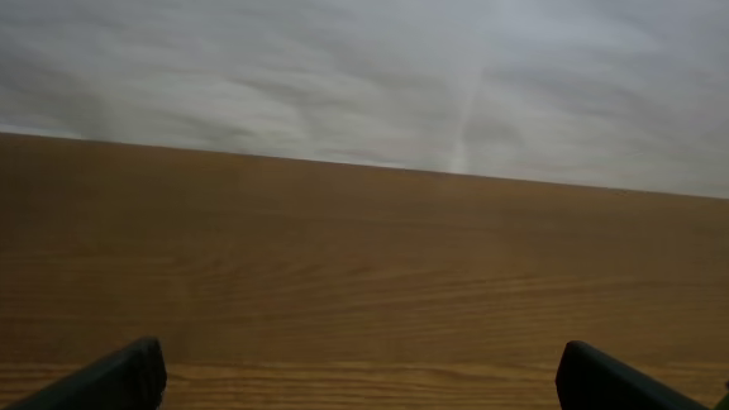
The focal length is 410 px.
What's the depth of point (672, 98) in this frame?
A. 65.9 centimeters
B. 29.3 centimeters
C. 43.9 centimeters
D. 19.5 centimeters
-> A. 65.9 centimeters
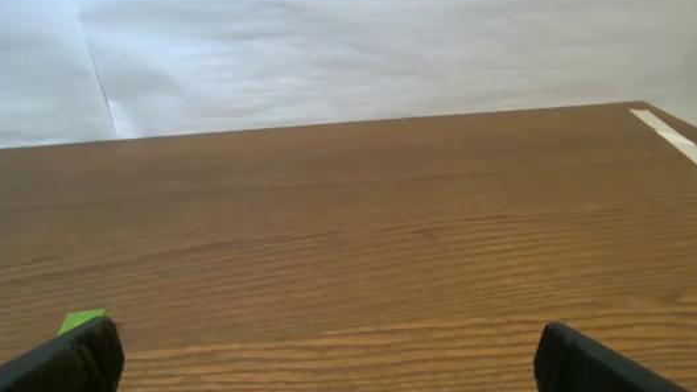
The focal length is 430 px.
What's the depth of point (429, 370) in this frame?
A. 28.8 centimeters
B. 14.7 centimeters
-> A. 28.8 centimeters
